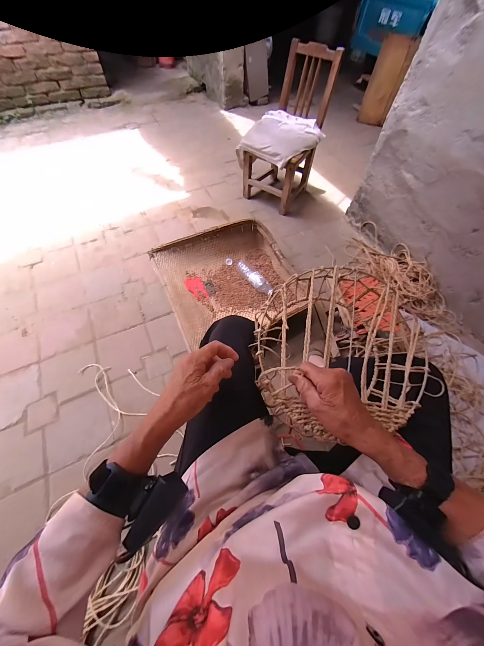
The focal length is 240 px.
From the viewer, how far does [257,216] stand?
155.8 centimetres

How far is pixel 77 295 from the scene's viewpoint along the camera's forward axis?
108.7cm

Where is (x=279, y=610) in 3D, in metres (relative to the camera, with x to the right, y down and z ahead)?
(0.025, 0.196, 0.165)

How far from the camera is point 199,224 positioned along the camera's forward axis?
140.3 centimetres

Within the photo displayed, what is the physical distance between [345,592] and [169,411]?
0.221 meters

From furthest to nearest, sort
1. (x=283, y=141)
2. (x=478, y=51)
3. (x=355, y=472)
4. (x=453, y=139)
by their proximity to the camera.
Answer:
(x=283, y=141)
(x=453, y=139)
(x=478, y=51)
(x=355, y=472)

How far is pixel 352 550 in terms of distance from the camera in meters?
0.229

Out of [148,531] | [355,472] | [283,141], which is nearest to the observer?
[148,531]

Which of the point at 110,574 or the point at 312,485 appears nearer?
the point at 312,485

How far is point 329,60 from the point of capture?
115.5cm

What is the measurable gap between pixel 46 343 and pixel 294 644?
1181 mm

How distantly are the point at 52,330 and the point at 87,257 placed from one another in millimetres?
449

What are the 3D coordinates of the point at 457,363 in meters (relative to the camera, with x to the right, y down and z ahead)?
(0.905, 0.169, 1.015)

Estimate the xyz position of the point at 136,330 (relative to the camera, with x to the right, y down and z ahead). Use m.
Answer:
(-0.442, 0.031, 1.011)

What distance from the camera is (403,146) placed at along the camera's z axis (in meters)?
1.049

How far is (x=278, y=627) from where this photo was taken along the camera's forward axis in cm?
15.7

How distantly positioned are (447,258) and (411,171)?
417mm

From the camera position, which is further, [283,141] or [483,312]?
[283,141]

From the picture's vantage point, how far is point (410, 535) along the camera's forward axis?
23.2cm

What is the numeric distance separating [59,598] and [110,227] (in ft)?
4.979

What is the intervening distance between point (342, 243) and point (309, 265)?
0.866 feet

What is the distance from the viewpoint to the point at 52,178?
1.702 metres

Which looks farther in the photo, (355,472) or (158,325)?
(158,325)
